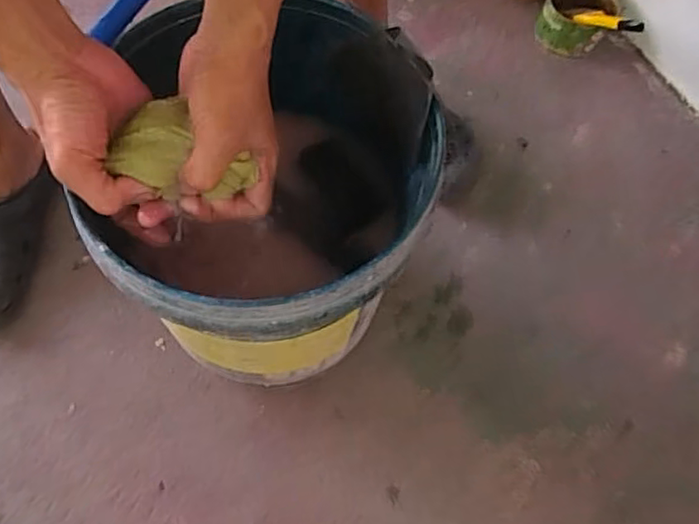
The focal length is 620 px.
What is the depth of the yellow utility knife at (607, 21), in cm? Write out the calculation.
Edges: (571, 16), (644, 27)
True size across the line of sight ≈ 10.5 cm
Size in pixels = √((644 - 571)² + (27 - 16)²) = 74 px
Depth = focal length × true size / size in pixels = 620 × 10.5 / 74 = 88.0 cm
